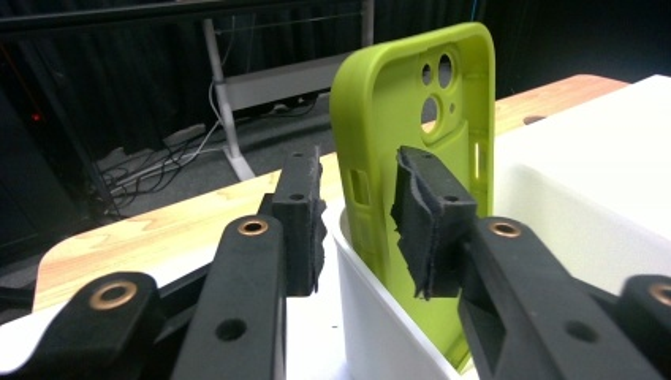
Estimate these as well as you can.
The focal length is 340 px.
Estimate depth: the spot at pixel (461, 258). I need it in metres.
Looks like 0.079 metres.
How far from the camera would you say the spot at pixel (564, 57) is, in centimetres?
About 127.4 centimetres.
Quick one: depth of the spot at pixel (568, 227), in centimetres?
Close to 14.0 centimetres.
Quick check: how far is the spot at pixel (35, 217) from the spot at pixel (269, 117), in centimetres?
Around 125.5 centimetres.
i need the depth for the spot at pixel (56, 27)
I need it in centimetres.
I'd say 68.9 centimetres.
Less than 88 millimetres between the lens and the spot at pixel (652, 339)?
Yes.
